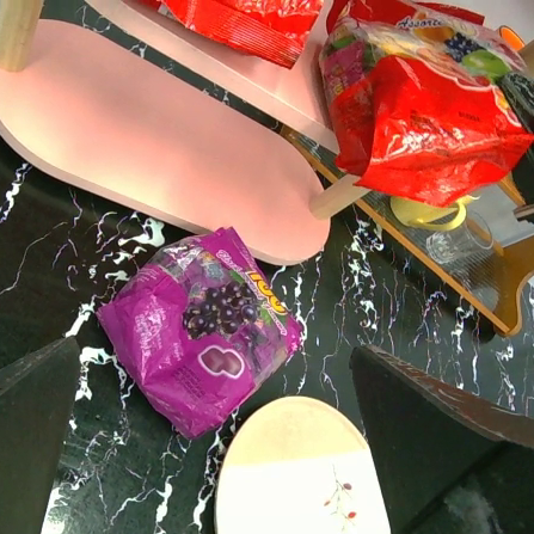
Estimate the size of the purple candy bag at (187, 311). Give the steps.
True span ≈ 13.6 cm
Endpoints: (151, 261), (249, 394)
Apparent span = √((249 − 151)² + (394 − 261)²) = 165 px
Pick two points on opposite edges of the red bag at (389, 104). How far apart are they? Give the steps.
True span ≈ 10.5 cm
Endpoints: (329, 113), (497, 88)
Apparent span = √((497 − 329)² + (113 − 88)²) = 170 px
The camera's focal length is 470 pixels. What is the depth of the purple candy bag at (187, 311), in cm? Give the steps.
Distance from the camera = focal length × true span / apparent span = 470 × 13.6 / 165 = 38.7 cm
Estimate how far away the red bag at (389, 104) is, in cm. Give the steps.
Distance from the camera = focal length × true span / apparent span = 470 × 10.5 / 170 = 29.0 cm
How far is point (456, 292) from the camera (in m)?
0.741
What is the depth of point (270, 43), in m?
0.267
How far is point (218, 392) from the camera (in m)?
0.349
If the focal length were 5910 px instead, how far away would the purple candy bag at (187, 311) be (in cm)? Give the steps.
Distance from the camera = focal length × true span / apparent span = 5910 × 13.6 / 165 = 487.1 cm
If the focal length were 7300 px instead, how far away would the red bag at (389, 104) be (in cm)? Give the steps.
Distance from the camera = focal length × true span / apparent span = 7300 × 10.5 / 170 = 450.9 cm
